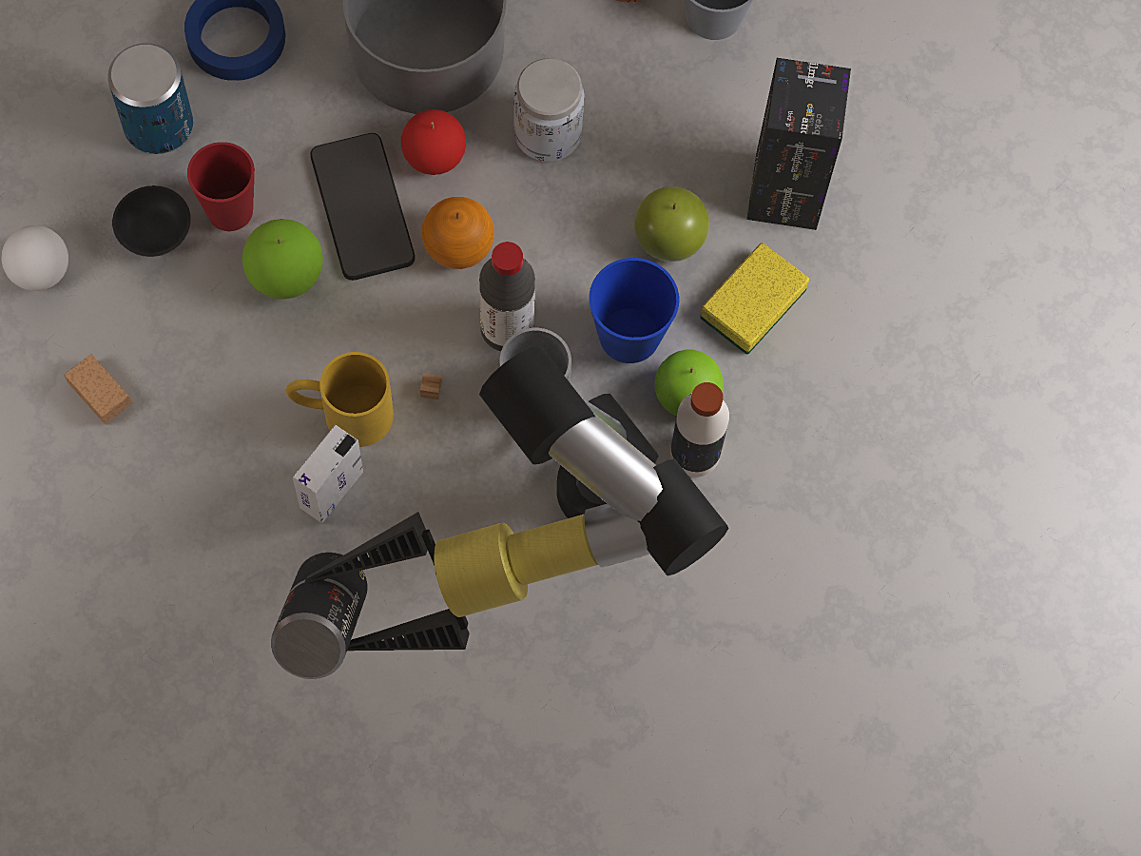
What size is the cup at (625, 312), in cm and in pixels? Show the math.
Physical size ≈ 10.0 cm
Edge pixels: (604, 350), (654, 264)
Size in pixels = √((654 − 604)² + (350 − 264)²) = 99 px
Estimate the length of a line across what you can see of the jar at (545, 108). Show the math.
Physical size ≈ 6.9 cm
Edge pixels: (515, 108), (582, 110)
Size in pixels = √((582 − 515)² + (110 − 108)²) = 67 px
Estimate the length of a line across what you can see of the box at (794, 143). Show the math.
Physical size ≈ 7.7 cm
Edge pixels: (760, 138), (838, 150)
Size in pixels = √((838 − 760)² + (150 − 138)²) = 79 px
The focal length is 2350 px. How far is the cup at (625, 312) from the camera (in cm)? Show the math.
Distance from the camera = focal length × physical size / size in pixels = 2350 × 10.0 / 99 = 237.4 cm
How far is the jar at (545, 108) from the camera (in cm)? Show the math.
Distance from the camera = focal length × physical size / size in pixels = 2350 × 6.9 / 67 = 242.0 cm
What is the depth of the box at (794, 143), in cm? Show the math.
Distance from the camera = focal length × physical size / size in pixels = 2350 × 7.7 / 79 = 229.1 cm
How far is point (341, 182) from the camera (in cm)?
246.3
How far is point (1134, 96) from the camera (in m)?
2.535
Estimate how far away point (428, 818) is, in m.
2.232
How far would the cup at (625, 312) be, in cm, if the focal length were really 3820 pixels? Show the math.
Distance from the camera = focal length × physical size / size in pixels = 3820 × 10.0 / 99 = 385.9 cm
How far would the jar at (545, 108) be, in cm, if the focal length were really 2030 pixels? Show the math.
Distance from the camera = focal length × physical size / size in pixels = 2030 × 6.9 / 67 = 209.1 cm
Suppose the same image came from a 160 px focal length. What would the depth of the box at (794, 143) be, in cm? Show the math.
Distance from the camera = focal length × physical size / size in pixels = 160 × 7.7 / 79 = 15.6 cm
